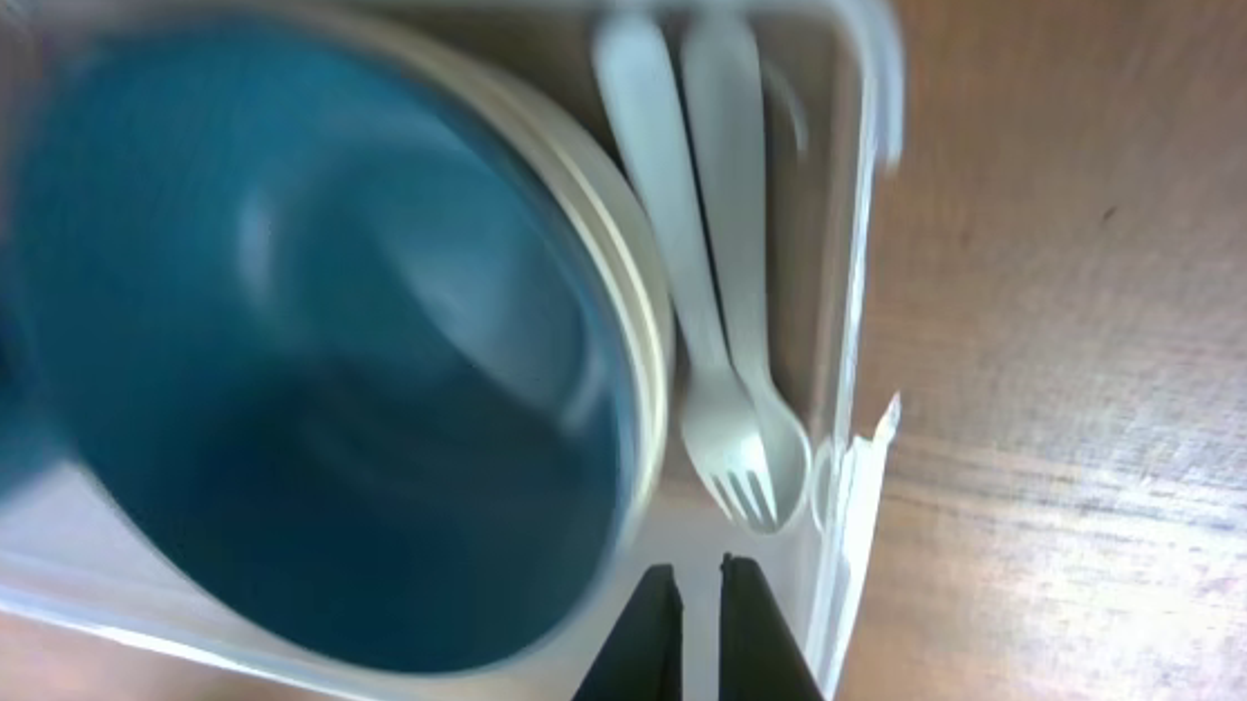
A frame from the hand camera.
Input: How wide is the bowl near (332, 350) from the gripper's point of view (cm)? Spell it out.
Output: Seventeen centimetres
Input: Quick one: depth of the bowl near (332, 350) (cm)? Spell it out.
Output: Twenty-four centimetres
